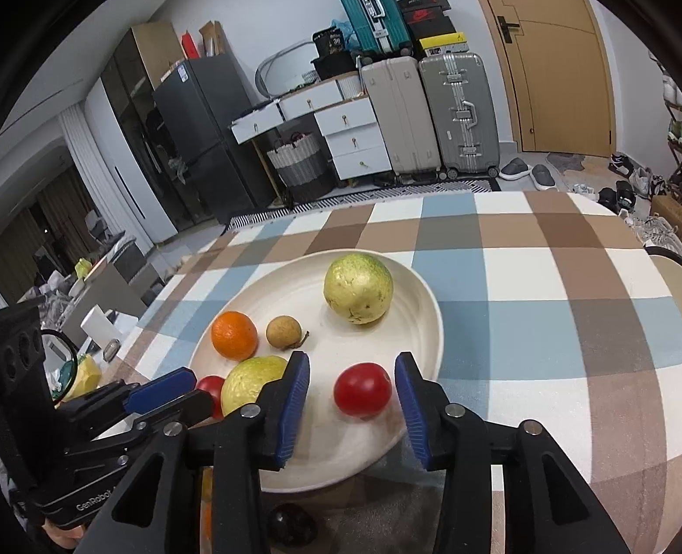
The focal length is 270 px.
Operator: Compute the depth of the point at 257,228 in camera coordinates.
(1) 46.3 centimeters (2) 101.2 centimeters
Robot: (1) 46.3 centimeters
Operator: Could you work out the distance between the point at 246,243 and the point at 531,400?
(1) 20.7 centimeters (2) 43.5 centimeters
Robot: (2) 43.5 centimeters
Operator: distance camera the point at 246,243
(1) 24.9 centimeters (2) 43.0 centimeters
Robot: (2) 43.0 centimeters
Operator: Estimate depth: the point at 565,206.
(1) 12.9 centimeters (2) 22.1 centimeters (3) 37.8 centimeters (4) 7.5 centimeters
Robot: (2) 22.1 centimeters
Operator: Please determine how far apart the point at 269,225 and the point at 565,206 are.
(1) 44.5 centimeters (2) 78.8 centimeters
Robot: (1) 44.5 centimeters
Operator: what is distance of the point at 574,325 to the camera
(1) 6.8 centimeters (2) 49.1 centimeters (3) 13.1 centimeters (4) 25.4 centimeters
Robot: (3) 13.1 centimeters
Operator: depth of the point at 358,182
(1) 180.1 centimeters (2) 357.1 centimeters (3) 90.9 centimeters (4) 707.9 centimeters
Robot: (1) 180.1 centimeters
